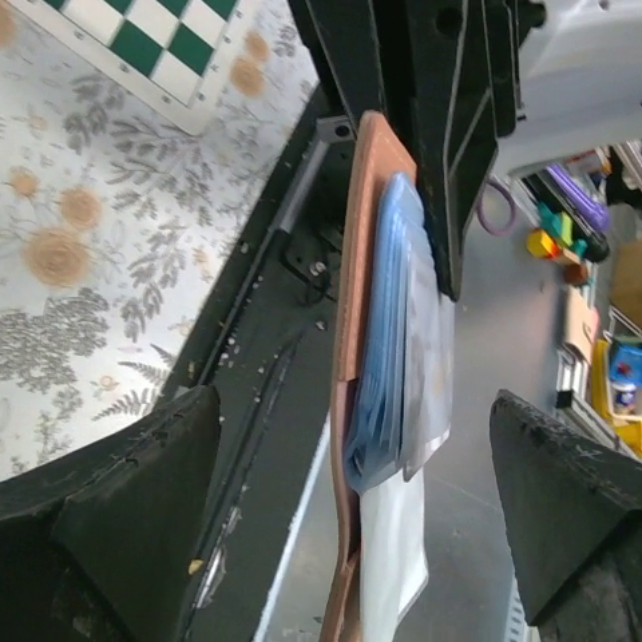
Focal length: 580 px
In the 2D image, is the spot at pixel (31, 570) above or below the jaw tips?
Below.
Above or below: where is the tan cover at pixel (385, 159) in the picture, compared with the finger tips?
Above.
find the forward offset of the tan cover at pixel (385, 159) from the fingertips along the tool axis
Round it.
3 cm.
